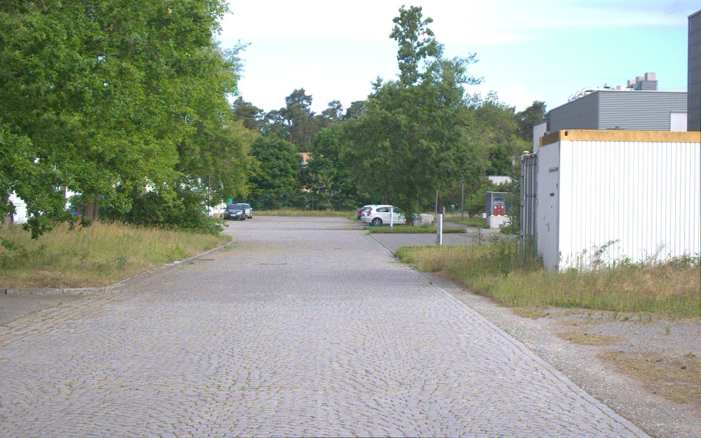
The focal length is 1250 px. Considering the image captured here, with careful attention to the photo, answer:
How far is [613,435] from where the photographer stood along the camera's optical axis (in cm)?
838

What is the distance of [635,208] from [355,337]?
8.95 metres

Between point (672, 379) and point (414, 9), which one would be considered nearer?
point (672, 379)

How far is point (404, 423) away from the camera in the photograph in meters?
8.74

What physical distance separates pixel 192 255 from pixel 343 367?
22412 mm

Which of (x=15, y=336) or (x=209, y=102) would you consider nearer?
(x=15, y=336)

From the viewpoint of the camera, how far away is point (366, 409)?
31.0 feet

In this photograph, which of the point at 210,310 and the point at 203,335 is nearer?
the point at 203,335

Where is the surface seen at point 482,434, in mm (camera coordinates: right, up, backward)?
(902, -1472, -8403)

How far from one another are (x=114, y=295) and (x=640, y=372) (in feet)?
40.4

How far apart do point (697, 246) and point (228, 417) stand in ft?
48.1

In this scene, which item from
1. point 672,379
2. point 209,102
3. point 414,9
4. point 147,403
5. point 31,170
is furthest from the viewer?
point 414,9

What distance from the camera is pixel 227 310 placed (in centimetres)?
1849

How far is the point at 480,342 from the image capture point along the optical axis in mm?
14125

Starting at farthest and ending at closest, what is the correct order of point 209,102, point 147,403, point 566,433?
1. point 209,102
2. point 147,403
3. point 566,433

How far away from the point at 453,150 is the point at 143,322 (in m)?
63.8

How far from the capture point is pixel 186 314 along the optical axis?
17.8m

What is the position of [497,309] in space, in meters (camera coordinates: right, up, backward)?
(2.23, -1.41, -18.71)

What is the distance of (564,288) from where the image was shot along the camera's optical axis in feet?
63.9

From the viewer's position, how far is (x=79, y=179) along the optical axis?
833 inches

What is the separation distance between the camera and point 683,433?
28.0ft

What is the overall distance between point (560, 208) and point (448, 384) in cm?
1273

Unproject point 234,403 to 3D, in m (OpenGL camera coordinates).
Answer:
(-0.88, -1.46, -9.71)
